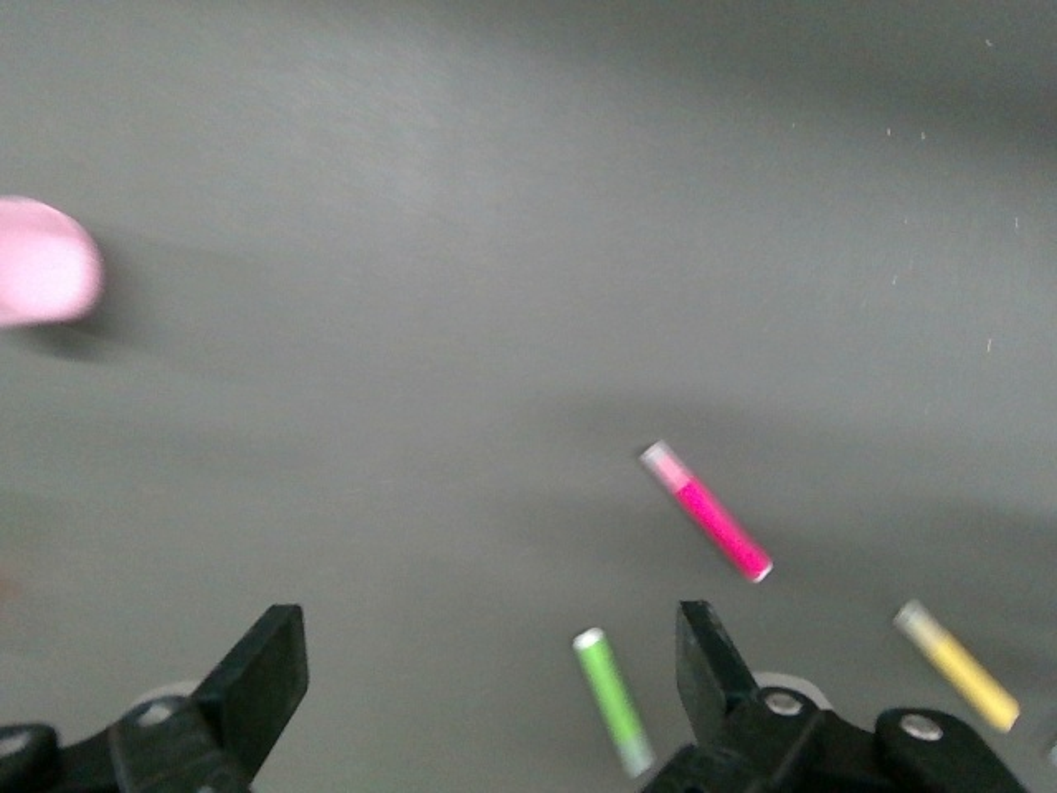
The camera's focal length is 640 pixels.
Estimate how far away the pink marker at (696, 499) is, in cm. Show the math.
True size ≈ 13.3 cm
Edges: (650, 448), (765, 576)
Size in the image = √((765 − 650)² + (576 − 448)²) = 172 px
Depth = focal length × true size ÷ size in the image = 640 × 13.3 ÷ 172 = 49.5 cm
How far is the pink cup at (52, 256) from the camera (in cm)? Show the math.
True size ≈ 7.9 cm
Edges: (52, 207), (52, 322)
Size in the image = 322 − 207 = 115 px
Depth = focal length × true size ÷ size in the image = 640 × 7.9 ÷ 115 = 44.0 cm
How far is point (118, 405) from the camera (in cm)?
47.3
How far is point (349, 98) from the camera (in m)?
0.416
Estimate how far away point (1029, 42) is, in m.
0.395
